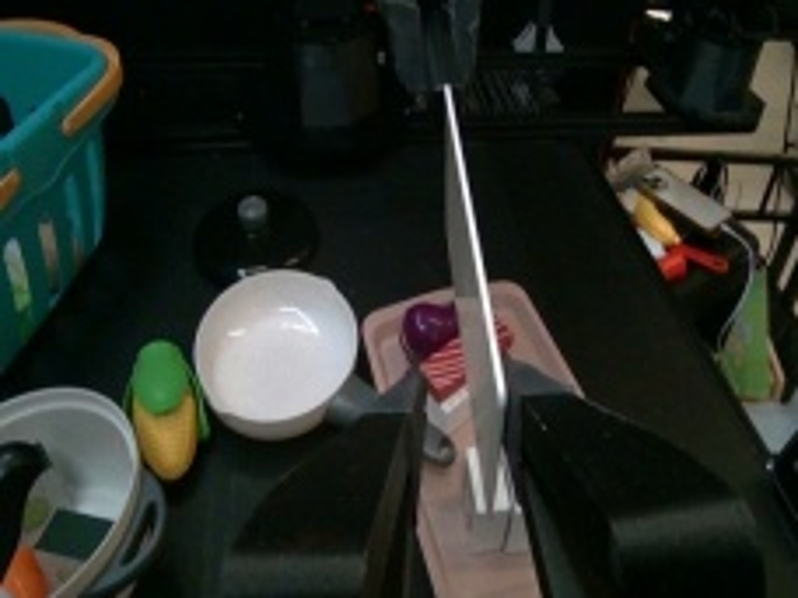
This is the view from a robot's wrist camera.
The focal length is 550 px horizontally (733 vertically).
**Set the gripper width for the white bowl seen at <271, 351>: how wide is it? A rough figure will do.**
Close to 4 inches.

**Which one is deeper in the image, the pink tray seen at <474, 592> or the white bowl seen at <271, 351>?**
It would be the white bowl.

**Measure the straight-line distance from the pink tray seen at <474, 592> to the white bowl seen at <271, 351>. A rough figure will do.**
My estimate is 8 inches.

